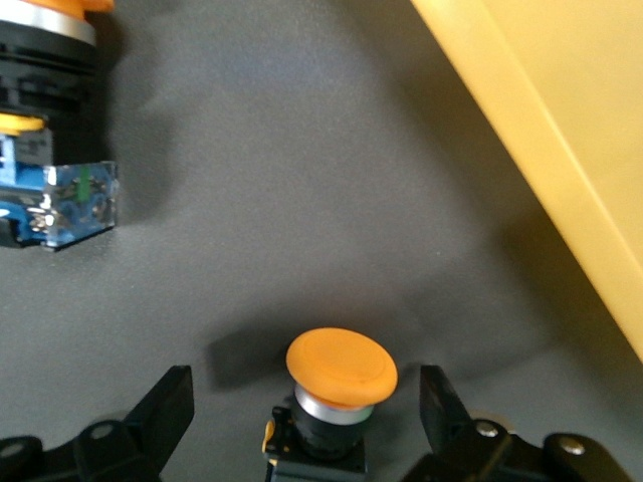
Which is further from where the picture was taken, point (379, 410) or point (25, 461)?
point (379, 410)

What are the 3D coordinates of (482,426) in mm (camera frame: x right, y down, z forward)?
(43, 50, 104)

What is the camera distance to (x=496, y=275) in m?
0.149

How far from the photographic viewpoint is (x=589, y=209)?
0.114 meters

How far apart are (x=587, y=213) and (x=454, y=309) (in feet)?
0.189

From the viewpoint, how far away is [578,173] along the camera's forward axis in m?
0.111

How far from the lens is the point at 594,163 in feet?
0.460

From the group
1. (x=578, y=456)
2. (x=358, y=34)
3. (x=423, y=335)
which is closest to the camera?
(x=578, y=456)

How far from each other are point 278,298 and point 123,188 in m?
0.069

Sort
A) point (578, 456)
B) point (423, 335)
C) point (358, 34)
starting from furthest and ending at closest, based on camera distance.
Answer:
1. point (423, 335)
2. point (358, 34)
3. point (578, 456)

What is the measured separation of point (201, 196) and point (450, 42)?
94 millimetres

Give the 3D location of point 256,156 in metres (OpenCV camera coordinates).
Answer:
(-0.024, -0.030, 0.137)

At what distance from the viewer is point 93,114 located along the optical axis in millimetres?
132

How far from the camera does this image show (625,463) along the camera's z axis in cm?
16.9

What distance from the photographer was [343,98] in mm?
133

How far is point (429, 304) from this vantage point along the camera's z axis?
0.494ft

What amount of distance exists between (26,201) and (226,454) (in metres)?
0.122

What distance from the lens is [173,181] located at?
0.138 m

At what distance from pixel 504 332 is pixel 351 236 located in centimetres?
7.4

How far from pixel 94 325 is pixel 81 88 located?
0.283 ft

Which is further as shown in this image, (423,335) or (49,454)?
(423,335)

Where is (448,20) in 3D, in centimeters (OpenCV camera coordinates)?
(3.4, -6.0, 10.5)

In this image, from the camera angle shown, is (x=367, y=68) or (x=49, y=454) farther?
(x=367, y=68)
